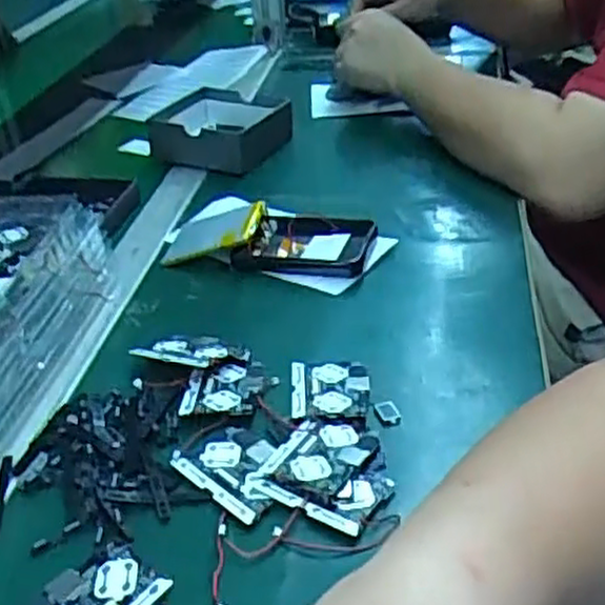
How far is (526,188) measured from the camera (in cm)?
70.7

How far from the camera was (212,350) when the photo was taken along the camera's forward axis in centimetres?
52.0

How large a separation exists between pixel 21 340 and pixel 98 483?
0.116 metres

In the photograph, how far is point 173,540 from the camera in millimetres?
398

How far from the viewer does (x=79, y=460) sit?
0.445 metres

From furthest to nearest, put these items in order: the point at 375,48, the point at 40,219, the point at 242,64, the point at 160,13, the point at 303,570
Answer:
the point at 160,13
the point at 242,64
the point at 375,48
the point at 40,219
the point at 303,570

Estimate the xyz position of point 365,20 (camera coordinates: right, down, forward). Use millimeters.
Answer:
(71, -319, 918)

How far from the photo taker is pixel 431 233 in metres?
0.669

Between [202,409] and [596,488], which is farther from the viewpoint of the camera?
[202,409]

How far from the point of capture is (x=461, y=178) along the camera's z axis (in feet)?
2.490

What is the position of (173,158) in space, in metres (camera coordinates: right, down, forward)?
(-0.134, -0.149, 0.833)

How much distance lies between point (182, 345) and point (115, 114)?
1.895ft

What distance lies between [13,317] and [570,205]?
470 mm

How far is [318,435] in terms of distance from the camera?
45.2cm

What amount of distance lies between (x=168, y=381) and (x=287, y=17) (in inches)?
35.94

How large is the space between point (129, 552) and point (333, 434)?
0.131 m

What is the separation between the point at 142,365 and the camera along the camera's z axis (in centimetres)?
51.2

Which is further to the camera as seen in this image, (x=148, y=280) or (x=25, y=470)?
(x=148, y=280)

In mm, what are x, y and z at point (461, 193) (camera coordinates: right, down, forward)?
(145, -100, 735)

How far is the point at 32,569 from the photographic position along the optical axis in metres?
0.393

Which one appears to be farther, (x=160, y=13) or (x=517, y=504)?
(x=160, y=13)

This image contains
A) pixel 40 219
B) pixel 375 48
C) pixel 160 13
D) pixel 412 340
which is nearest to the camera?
pixel 412 340

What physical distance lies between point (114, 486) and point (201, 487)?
47mm
